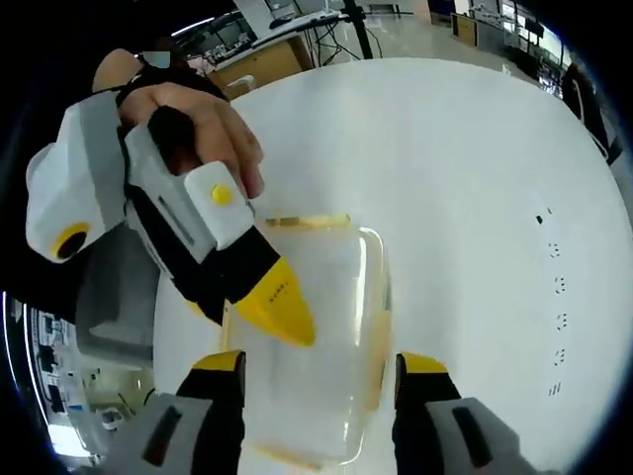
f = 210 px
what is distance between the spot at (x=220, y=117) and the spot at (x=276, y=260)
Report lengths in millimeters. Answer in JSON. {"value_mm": 77}
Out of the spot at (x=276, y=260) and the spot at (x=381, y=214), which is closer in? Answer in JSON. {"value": "spot at (x=276, y=260)"}
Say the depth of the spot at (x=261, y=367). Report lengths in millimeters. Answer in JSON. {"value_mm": 191}
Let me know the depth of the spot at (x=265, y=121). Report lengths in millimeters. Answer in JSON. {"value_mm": 339}
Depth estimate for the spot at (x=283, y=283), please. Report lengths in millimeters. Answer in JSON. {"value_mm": 94}
